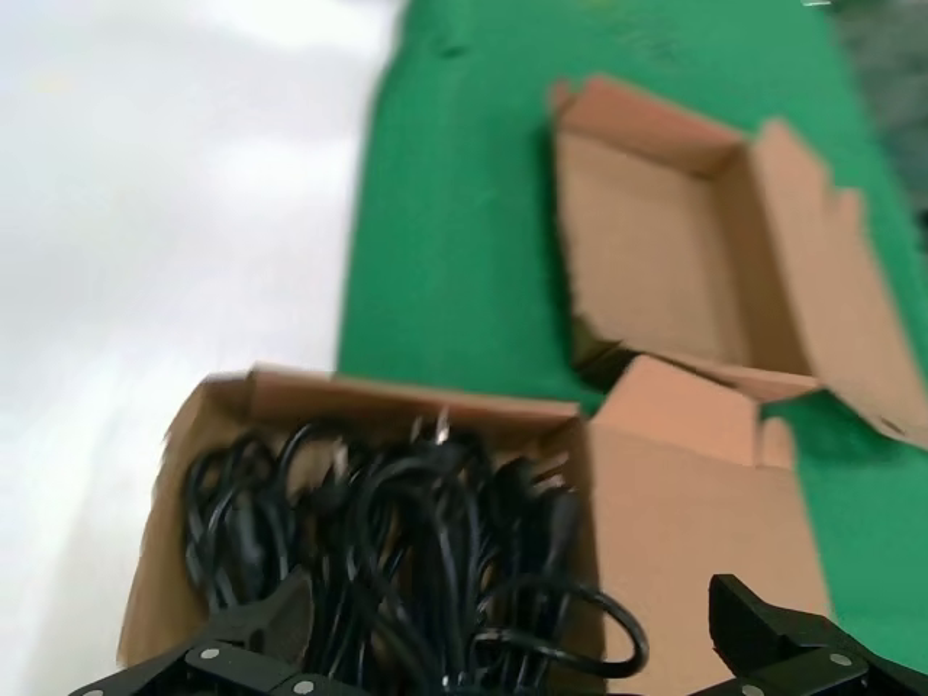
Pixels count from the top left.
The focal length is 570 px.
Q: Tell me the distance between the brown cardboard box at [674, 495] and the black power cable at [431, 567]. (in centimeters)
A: 17.2
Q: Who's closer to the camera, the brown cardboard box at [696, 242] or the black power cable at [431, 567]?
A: black power cable
